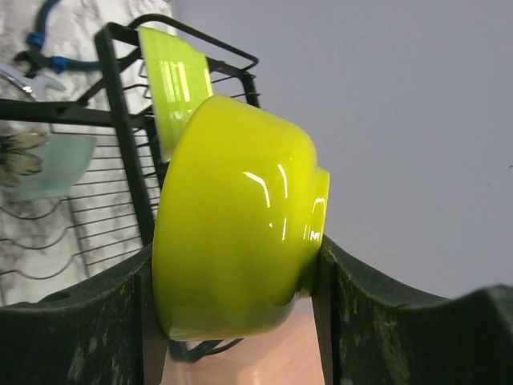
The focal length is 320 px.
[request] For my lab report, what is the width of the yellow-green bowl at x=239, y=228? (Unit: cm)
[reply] roughly 5.8 centimeters
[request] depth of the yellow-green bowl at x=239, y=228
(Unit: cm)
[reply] roughly 9.9 centimeters
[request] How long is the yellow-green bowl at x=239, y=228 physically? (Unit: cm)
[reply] roughly 8.6 centimeters
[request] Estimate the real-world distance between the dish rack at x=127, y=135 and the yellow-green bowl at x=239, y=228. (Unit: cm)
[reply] roughly 16.6 centimeters
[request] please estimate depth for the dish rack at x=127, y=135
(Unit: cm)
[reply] roughly 22.8 centimeters
